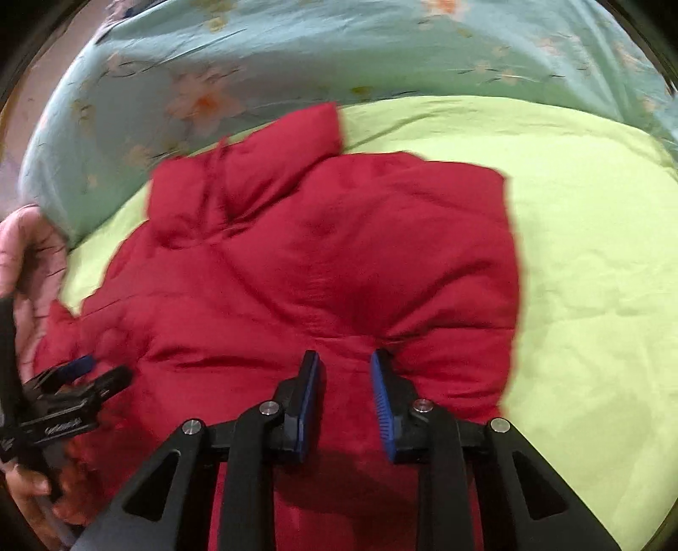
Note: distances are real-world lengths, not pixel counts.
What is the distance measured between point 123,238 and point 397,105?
435 millimetres

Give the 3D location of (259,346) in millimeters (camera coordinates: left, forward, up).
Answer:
(45, 132, -30)

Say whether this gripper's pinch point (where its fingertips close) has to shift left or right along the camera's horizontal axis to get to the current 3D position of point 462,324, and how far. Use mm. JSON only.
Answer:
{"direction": "right", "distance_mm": 53}

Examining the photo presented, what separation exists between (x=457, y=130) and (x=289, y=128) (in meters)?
0.173

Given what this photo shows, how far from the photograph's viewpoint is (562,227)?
161 millimetres

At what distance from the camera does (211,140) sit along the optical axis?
25.1 centimetres

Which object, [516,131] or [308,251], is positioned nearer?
[308,251]

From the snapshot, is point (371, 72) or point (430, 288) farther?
point (371, 72)

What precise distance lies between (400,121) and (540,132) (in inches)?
6.86

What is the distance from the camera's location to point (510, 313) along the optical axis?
108mm

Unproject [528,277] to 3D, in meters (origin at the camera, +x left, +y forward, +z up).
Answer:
(-0.135, 0.157, 0.010)

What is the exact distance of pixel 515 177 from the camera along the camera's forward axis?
0.195 meters

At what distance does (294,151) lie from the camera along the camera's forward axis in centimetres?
20.1

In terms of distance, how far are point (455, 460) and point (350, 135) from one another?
11.21 inches

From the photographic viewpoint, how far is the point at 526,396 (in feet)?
0.404

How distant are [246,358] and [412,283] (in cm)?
9.3

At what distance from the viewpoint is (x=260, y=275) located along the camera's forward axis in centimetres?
15.2

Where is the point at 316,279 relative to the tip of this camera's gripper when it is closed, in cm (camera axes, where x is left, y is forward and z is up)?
(1.6, 1.1, 4.2)

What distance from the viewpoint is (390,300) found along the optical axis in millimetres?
119

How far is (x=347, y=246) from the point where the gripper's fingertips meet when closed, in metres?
0.060

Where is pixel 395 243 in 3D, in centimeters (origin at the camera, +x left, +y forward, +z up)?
(-2.6, 12.5, 2.3)

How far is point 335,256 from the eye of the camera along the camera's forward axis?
0.459 ft

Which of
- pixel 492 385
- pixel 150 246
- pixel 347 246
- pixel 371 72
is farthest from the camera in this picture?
pixel 150 246

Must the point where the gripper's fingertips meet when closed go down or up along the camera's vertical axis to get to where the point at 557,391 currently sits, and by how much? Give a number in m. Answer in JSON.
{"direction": "down", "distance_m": 0.028}

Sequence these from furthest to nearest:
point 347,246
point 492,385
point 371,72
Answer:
point 371,72 > point 347,246 > point 492,385

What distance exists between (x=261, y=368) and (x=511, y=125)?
0.337 meters
